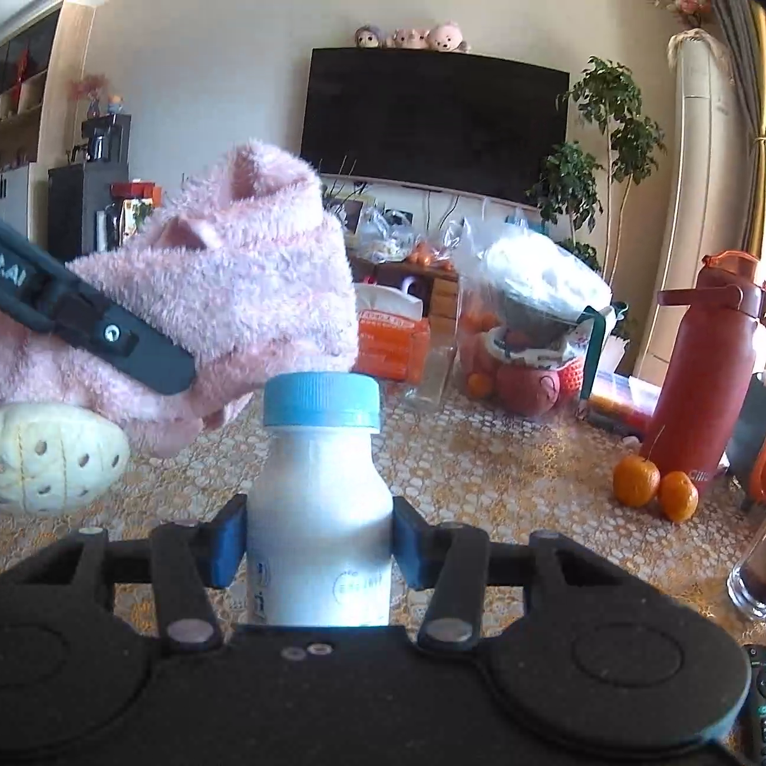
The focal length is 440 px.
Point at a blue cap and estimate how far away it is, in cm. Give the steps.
Position in the image: (335, 400)
Opposite edges: (265, 398), (379, 402)
Size in pixels = √((379 - 265)² + (402 - 398)²) = 114 px
Real size ≈ 3.3 cm
Depth = focal length · real size / size in pixels = 440 · 3.3 / 114 = 12.7 cm
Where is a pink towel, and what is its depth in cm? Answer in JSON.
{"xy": [234, 256], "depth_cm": 13.0}
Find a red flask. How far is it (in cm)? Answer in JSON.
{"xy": [692, 400], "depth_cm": 32.0}
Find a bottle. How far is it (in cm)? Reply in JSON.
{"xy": [319, 538], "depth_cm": 10.9}
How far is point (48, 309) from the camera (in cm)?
9.5
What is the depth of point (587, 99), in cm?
116.9
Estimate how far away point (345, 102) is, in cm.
169.1
